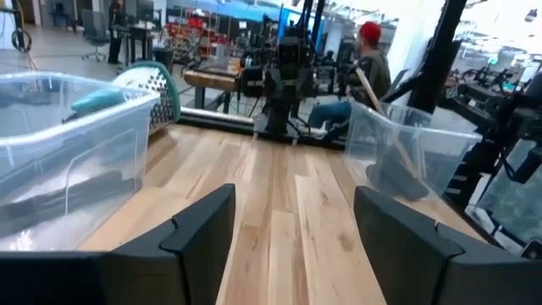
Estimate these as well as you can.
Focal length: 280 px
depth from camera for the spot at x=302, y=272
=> Maybe 32.8 centimetres.
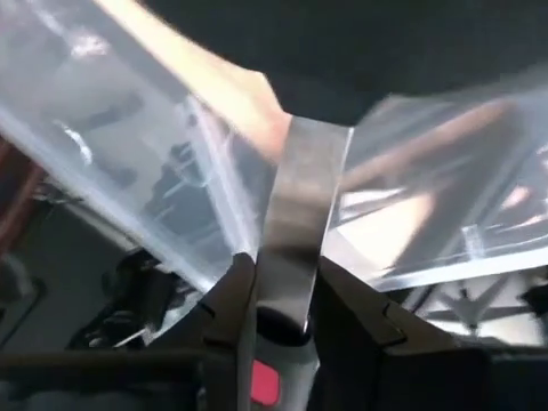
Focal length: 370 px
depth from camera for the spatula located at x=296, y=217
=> Maybe 10.7 centimetres.
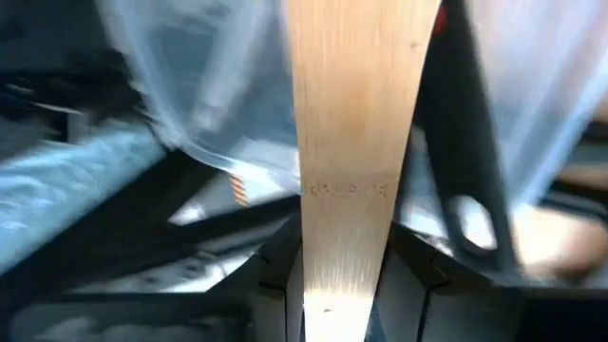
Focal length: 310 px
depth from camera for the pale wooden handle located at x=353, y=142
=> Maybe 6.2 centimetres.
